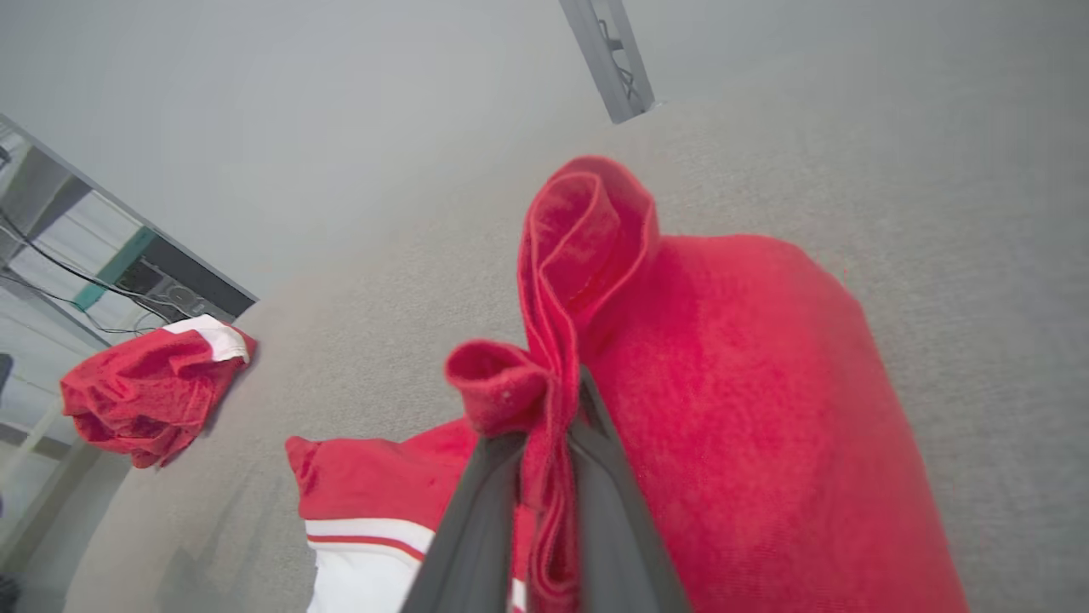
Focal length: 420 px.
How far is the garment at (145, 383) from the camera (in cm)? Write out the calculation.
True span ≈ 14.8 cm
Edges: (100, 448), (192, 318)
Apparent span = √((192 - 100)² + (448 - 318)²) = 159 px
Distance = focal length · true span / apparent span = 420 · 14.8 / 159 = 39.1 cm
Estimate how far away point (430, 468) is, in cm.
19.5
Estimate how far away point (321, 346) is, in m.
0.372
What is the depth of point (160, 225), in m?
0.844
